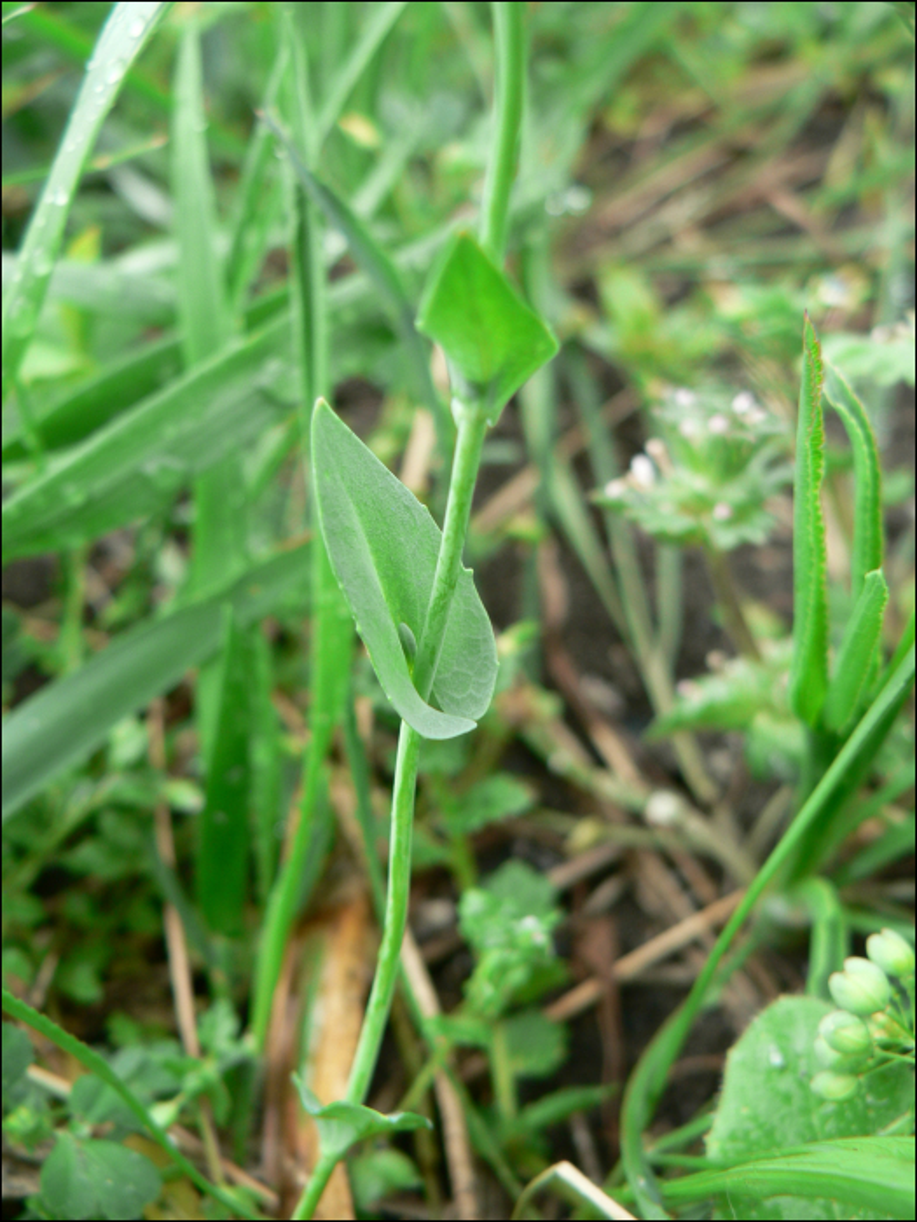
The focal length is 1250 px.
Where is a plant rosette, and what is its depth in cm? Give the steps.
Pixel: (706, 472)
Opposite edges: (631, 519), (779, 421)
Size in pixels = √((779 - 631)² + (519 - 421)²) = 178 px
Physical size ≈ 2.9 cm
Distance = focal length · physical size / size in pixels = 1250 · 2.9 / 178 = 20.4 cm
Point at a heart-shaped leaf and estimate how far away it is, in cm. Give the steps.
Pixel: (397, 582)
Opposite edges: (317, 404), (467, 728)
Size in pixels = √((467 - 317)² + (728 - 404)²) = 357 px
Physical size ≈ 3.5 cm
Distance = focal length · physical size / size in pixels = 1250 · 3.5 / 357 = 12.3 cm
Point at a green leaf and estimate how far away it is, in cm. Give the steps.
Pixel: (807, 545)
Opposite edges: (807, 315), (811, 723)
Size in pixels = √((811 - 807)² + (723 - 315)²) = 408 px
Physical size ≈ 4.9 cm
Distance = focal length · physical size / size in pixels = 1250 · 4.9 / 408 = 15.0 cm
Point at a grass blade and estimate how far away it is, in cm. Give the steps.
Pixel: (785, 851)
Opposite edges: (622, 1160), (910, 646)
Size in pixels = √((910 - 622)² + (1160 - 646)²) = 589 px
Physical size ≈ 7.8 cm
Distance = focal length · physical size / size in pixels = 1250 · 7.8 / 589 = 16.6 cm
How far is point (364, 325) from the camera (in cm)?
24.1
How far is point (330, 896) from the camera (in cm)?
22.4
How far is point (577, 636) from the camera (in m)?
0.279
